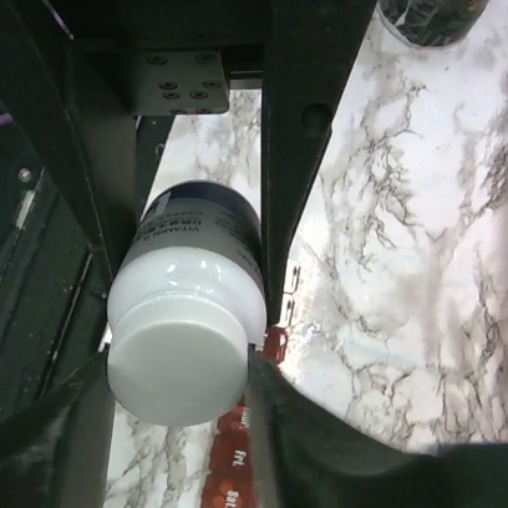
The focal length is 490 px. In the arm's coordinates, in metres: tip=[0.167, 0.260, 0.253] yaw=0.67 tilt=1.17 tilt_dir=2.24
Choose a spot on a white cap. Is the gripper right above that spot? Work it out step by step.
White cap: at (178, 345)
Spot straight below the gripper: (180, 366)
Error right in the picture ~ 0.000 m
Error up in the picture ~ 0.002 m
Picture right, in the arm's axes = (cos(yaw), sin(yaw)) = (cos(0.67), sin(0.67)) = (0.784, 0.621)
Picture up, in the arm's axes = (-sin(yaw), cos(yaw)) = (-0.621, 0.784)
Move = error right * picture right + error up * picture up = 0.000 * (0.784, 0.621) + 0.002 * (-0.621, 0.784) = (-0.001, 0.002) m
Target = tip + move = (0.167, 0.260) + (-0.001, 0.002) = (0.166, 0.262) m
Length of the move = sqrt((-0.001)**2 + 0.002**2) = 0.002 m
Lined up (within 0.02 m)? 0.002 < 0.02, so yes
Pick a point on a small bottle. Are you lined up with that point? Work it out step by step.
Small bottle: at (187, 304)
Spot straight below the gripper: (180, 366)
Error right in the picture ~ 0.003 m
Error up in the picture ~ 0.012 m
Picture right, in the arm's axes = (cos(yaw), sin(yaw)) = (cos(0.67), sin(0.67)) = (0.784, 0.621)
Picture up, in the arm's axes = (-sin(yaw), cos(yaw)) = (-0.621, 0.784)
Move = error right * picture right + error up * picture up = 0.003 * (0.784, 0.621) + 0.012 * (-0.621, 0.784) = (-0.005, 0.011) m
Target = tip + move = (0.167, 0.260) + (-0.005, 0.011) = (0.162, 0.271) m
Length of the move = sqrt((-0.005)**2 + 0.011**2) = 0.012 m
Lined up (within 0.02 m)? 0.012 < 0.02, so yes
